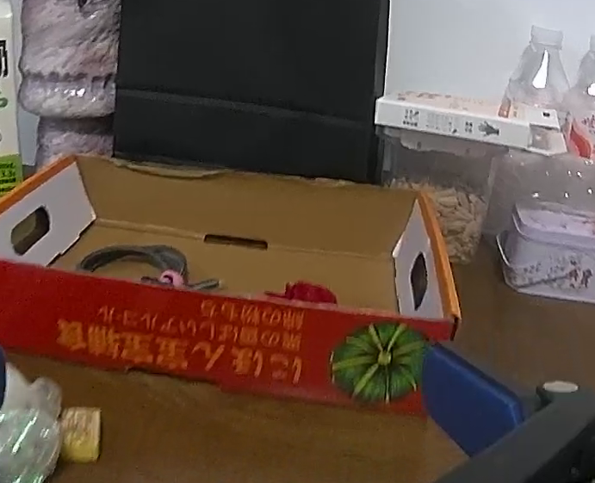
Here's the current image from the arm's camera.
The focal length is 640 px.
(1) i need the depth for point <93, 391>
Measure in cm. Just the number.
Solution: 37.0
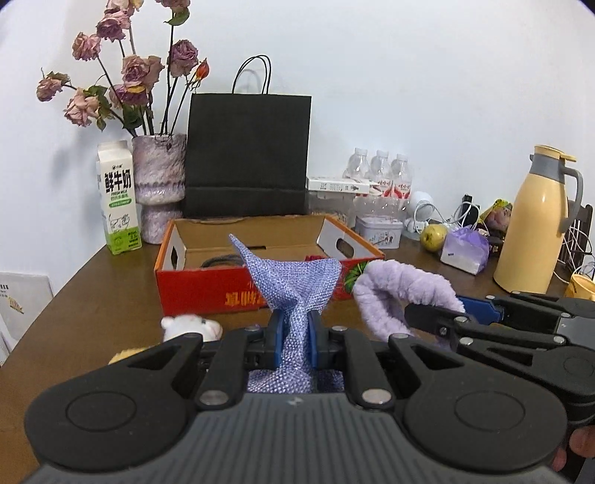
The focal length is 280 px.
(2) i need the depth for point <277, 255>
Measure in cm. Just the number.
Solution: 55.7
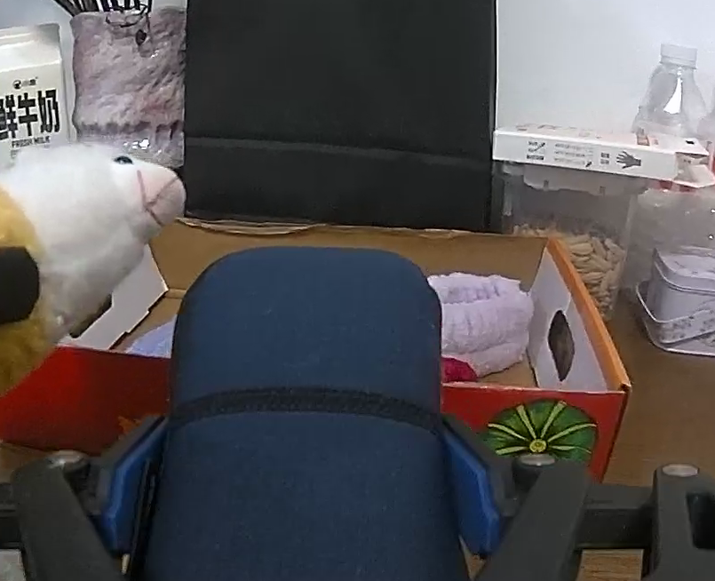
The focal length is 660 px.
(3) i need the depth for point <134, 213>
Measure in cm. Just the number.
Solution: 19.3
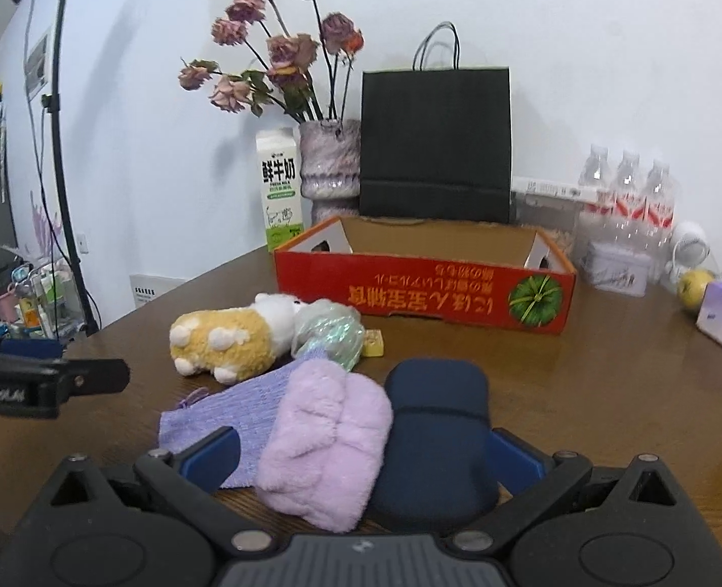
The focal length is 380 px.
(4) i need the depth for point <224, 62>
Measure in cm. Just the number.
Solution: 77.3
